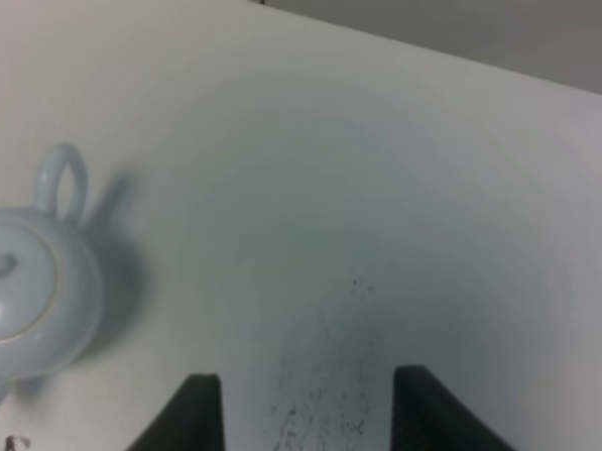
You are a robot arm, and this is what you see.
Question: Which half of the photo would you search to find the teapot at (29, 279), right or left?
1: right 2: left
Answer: 2

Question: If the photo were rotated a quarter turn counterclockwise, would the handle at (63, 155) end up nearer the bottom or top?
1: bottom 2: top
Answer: 1

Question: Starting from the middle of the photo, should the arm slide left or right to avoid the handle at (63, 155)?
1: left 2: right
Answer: 2

